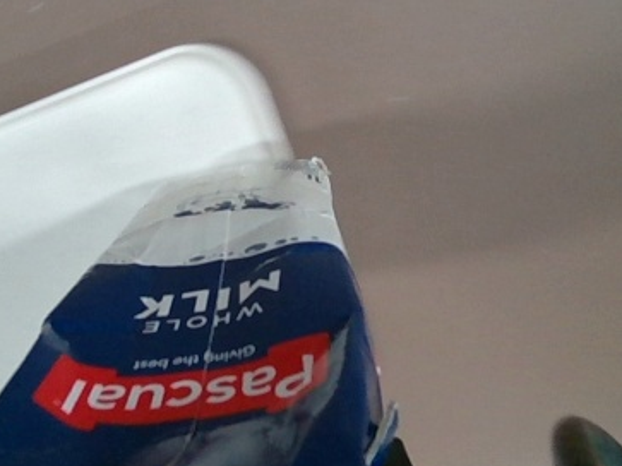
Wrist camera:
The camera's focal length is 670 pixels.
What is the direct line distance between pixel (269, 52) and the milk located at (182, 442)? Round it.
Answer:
24 cm
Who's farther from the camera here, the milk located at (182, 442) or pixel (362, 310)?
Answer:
pixel (362, 310)
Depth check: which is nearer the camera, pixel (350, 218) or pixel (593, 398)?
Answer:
pixel (350, 218)
